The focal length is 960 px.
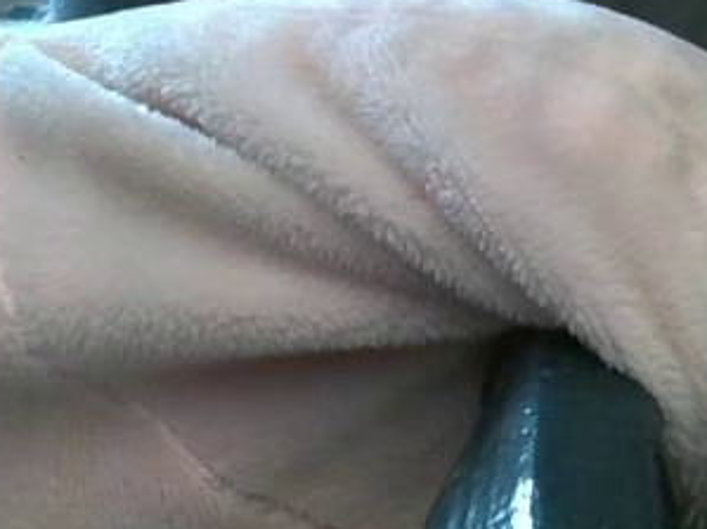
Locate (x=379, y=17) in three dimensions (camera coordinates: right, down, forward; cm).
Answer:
(0.3, -2.3, 8.9)

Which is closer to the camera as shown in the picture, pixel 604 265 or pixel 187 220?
pixel 604 265

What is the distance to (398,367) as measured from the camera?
8.6 cm

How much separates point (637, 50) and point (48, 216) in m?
0.058

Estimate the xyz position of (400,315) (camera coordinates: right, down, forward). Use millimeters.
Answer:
(4, 4, 81)

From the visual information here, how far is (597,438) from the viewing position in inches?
2.33

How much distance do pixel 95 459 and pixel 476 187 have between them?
0.048 metres

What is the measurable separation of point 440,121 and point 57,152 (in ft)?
0.133

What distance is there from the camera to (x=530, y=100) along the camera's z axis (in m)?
0.078

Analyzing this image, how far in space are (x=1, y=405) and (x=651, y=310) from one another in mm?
64

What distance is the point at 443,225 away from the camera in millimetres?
75

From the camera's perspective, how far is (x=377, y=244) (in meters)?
0.079

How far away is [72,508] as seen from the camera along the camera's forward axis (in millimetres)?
96

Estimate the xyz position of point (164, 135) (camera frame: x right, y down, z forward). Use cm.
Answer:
(-1.7, -1.2, 9.0)

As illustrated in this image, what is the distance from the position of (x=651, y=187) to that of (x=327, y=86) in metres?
0.030

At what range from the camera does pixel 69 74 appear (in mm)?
99

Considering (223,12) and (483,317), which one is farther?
(223,12)

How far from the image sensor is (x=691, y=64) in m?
0.090

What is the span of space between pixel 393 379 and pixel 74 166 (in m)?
0.037

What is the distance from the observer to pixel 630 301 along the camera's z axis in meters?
0.066
